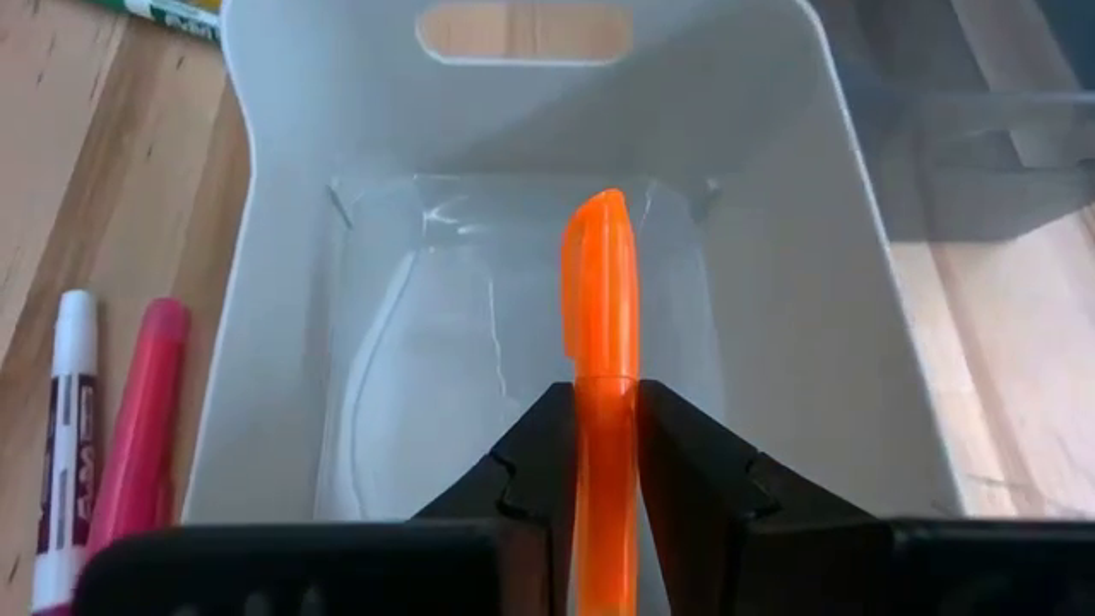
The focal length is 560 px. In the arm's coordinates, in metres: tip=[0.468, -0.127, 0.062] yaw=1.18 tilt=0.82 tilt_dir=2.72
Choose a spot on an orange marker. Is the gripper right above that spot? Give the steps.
Orange marker: at (597, 293)
Going straight down, the gripper lands at: (613, 404)
Gap right in the picture: about -0.005 m
Gap up in the picture: about 0.014 m
Picture right, in the arm's axes = (cos(yaw), sin(yaw)) = (cos(1.18), sin(1.18)) = (0.381, 0.925)
Picture up, in the arm's axes = (-sin(yaw), cos(yaw)) = (-0.925, 0.381)
Move = gap right * picture right + gap up * picture up = -0.005 * (0.381, 0.925) + 0.014 * (-0.925, 0.381) = (-0.015, 0.001) m
Target = tip + move = (0.468, -0.127) + (-0.015, 0.001) = (0.453, -0.126) m
Distance to move = sqrt((-0.015)^2 + 0.001^2) = 0.015 m
Lined up (within 0.02 m)? 0.015 < 0.02, so yes
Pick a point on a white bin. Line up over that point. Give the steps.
White bin: at (820, 223)
Going straight down, the gripper lands at: (613, 404)
Gap right in the picture: about 0.054 m
Gap up in the picture: about 0.049 m
Picture right, in the arm's axes = (cos(yaw), sin(yaw)) = (cos(1.18), sin(1.18)) = (0.381, 0.925)
Picture up, in the arm's axes = (-sin(yaw), cos(yaw)) = (-0.925, 0.381)
Move = gap right * picture right + gap up * picture up = 0.054 * (0.381, 0.925) + 0.049 * (-0.925, 0.381) = (-0.025, 0.069) m
Target = tip + move = (0.468, -0.127) + (-0.025, 0.069) = (0.443, -0.058) m
Distance to move = sqrt((-0.025)^2 + 0.069^2) = 0.073 m
Lined up before the move (within 0.02 m)? 0.073 >= 0.02, so no
